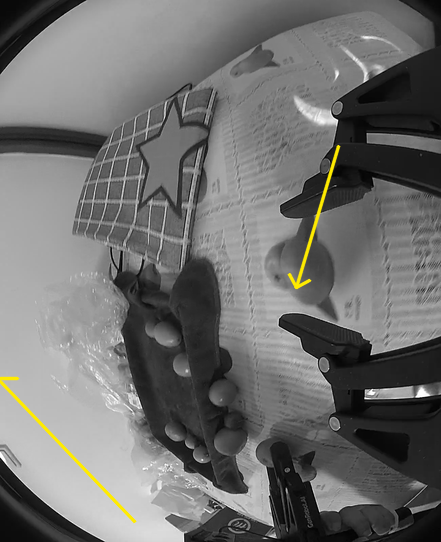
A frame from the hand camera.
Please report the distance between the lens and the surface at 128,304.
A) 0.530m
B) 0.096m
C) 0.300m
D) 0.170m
C) 0.300m
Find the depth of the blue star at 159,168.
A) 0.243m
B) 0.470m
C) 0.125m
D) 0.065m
A) 0.243m
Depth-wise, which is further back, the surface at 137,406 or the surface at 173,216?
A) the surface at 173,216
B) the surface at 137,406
B) the surface at 137,406
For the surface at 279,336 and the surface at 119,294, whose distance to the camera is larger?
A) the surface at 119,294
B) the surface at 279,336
A) the surface at 119,294
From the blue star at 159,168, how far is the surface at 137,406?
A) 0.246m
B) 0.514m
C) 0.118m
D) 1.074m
B) 0.514m
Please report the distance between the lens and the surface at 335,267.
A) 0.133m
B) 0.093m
A) 0.133m
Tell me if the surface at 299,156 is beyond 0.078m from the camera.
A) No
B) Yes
B) Yes
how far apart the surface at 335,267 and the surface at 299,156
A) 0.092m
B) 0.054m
A) 0.092m
